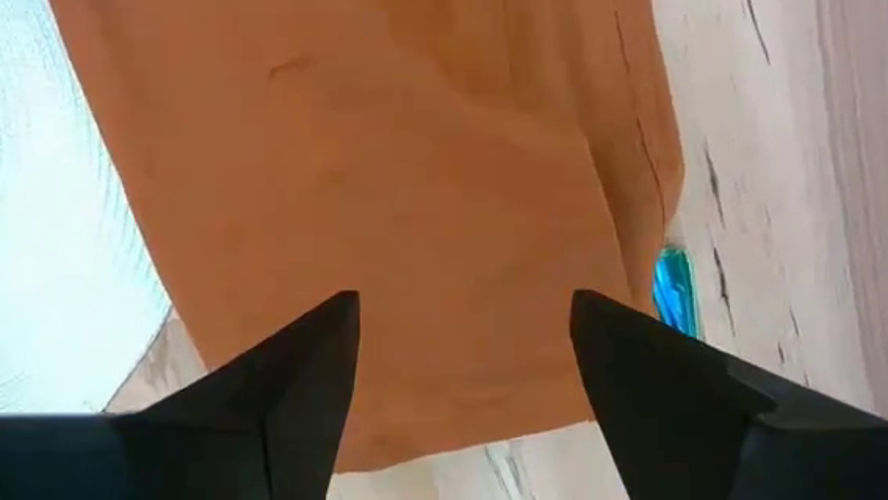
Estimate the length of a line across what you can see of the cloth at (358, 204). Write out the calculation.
Actual size ≈ 23.5 cm
Edges: (130, 204), (675, 204)
Apparent size = 675 − 130 = 545 px
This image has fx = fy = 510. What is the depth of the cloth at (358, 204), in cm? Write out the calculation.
Depth = focal length × actual size ÷ apparent size = 510 × 23.5 ÷ 545 = 22.0 cm
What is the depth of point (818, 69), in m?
0.191
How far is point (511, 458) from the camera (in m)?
0.229
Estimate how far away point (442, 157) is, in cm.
20.9
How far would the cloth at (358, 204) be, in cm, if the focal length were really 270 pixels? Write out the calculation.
Depth = focal length × actual size ÷ apparent size = 270 × 23.5 ÷ 545 = 11.6 cm
